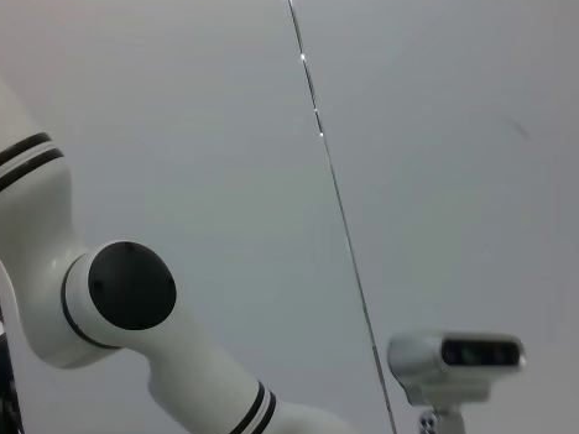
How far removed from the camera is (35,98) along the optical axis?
2.820 feet

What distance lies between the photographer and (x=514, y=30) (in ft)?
3.060

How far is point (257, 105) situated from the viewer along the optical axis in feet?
2.915

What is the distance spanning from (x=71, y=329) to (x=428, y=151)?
20.99 inches

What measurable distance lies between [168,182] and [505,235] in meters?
0.406

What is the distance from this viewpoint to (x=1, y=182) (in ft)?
1.597

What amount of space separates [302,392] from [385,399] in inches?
3.79

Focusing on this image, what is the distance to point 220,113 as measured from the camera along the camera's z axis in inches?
34.74

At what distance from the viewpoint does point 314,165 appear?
88.8 cm

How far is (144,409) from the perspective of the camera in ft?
2.741

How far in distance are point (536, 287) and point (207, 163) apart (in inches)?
16.50

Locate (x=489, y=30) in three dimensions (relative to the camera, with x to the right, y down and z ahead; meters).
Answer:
(0.250, -0.234, 0.930)

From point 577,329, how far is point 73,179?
614 mm

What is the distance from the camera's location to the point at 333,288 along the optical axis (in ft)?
2.868

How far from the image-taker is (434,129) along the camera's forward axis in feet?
2.983

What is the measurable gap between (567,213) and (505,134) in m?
0.122

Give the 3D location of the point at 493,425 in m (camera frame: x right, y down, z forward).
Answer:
(0.237, 0.243, 0.874)

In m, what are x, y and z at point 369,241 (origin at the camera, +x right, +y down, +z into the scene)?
(0.095, 0.029, 0.886)
